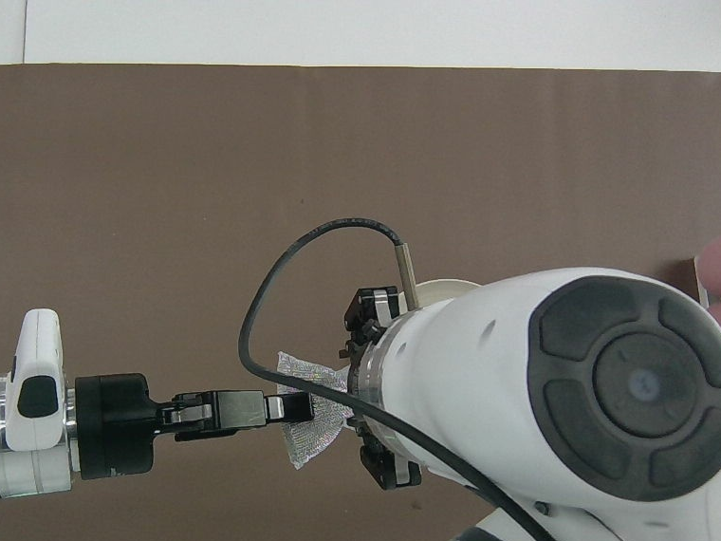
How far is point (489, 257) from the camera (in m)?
0.874
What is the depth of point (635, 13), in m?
0.914
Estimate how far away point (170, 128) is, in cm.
89.1
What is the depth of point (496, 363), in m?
0.210
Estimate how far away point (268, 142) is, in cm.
88.8
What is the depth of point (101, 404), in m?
0.445
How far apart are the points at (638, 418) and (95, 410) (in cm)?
34.7
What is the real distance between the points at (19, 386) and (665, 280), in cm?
82.2
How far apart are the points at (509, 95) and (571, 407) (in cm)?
81.5
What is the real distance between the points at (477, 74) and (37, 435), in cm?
76.3
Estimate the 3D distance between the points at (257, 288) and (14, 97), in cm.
42.5
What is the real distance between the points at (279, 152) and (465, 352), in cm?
71.5
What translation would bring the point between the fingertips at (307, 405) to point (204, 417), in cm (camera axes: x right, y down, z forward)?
-7.2, 0.0, -7.9
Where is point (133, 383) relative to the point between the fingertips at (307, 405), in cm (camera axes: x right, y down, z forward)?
-12.5, -2.1, -5.8
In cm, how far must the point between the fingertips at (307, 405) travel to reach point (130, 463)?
14.5
